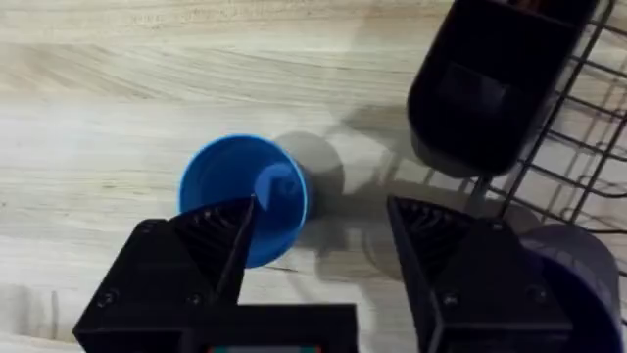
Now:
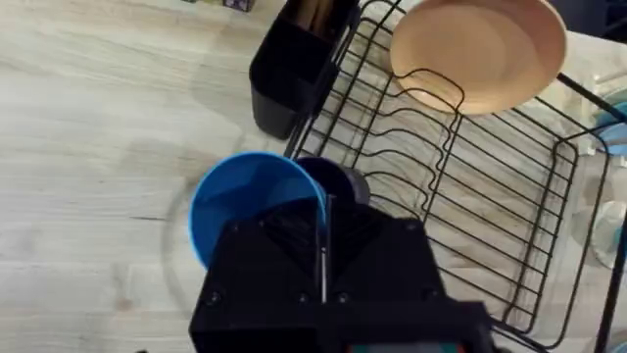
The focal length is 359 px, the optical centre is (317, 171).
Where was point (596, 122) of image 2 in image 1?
out of view
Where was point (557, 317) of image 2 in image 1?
out of view
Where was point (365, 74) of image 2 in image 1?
[603, 49]
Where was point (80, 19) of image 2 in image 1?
[204, 29]
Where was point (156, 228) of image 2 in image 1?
[290, 282]
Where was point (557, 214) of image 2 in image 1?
out of view
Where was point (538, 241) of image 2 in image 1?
out of view
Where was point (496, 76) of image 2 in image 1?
out of view
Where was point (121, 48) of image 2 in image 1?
[247, 59]
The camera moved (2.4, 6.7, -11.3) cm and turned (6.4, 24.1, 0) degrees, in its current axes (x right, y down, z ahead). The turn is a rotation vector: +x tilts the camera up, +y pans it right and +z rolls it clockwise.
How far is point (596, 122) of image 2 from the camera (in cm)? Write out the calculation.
Same point in image 1: out of view, so can't triangulate
Depth by eye ≈ 52.7 cm
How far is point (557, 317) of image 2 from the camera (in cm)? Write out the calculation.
Same point in image 1: out of view, so can't triangulate
Depth by eye ≈ 49.2 cm
